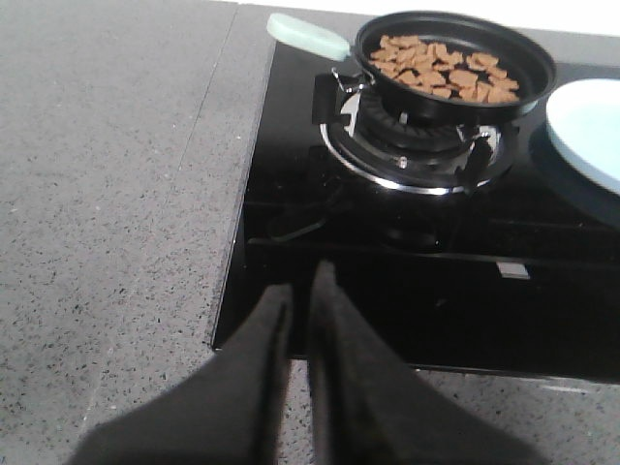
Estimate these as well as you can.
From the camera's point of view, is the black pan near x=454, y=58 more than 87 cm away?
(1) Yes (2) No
2

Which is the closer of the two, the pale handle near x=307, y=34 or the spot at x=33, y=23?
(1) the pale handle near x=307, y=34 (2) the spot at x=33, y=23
1

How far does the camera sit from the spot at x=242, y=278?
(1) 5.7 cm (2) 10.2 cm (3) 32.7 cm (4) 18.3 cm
3

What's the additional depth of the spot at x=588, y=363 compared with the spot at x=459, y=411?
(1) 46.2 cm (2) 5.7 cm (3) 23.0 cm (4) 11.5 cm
3

